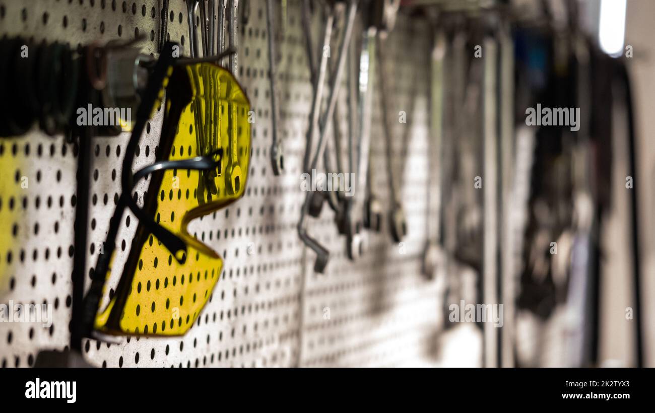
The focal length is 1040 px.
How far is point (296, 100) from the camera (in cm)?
72.2
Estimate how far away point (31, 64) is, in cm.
51.3
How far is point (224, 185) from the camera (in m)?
0.557
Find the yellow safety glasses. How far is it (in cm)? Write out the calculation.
Location: (182, 200)
Edge pixels: (144, 334), (221, 69)
Apparent size = √((221 − 144)² + (334 − 69)²) = 276 px
Physical size ≈ 14.5 cm
Distance = focal length × physical size ÷ apparent size = 1040 × 14.5 ÷ 276 = 54.6 cm
